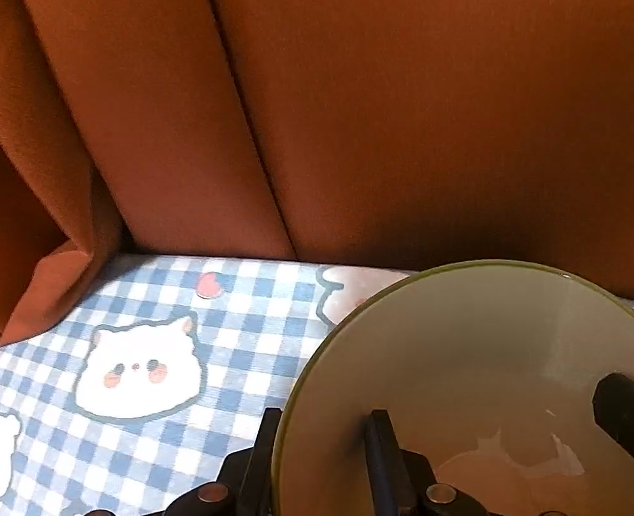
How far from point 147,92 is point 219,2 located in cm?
6.2

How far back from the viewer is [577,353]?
110mm

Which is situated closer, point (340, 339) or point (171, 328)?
point (340, 339)

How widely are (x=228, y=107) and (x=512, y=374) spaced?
0.189 meters

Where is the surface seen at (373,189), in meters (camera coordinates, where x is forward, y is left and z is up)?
(0.243, -0.036, 0.044)

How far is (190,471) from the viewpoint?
0.627 ft

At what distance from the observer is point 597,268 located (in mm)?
251

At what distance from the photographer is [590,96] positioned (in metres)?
0.158

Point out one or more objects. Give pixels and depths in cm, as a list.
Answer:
- orange curtain [382, 69]: 17.9 cm

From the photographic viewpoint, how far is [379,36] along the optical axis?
0.164 meters

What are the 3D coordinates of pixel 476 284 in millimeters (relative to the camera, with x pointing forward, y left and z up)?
(122, -54, -8)

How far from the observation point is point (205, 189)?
24.5 cm

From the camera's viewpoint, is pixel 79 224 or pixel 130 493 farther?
pixel 79 224

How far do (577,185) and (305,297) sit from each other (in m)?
0.204

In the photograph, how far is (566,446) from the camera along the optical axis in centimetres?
10.7

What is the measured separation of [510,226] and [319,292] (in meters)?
0.144

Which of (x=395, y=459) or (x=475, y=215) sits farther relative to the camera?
(x=475, y=215)

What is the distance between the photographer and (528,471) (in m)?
0.109
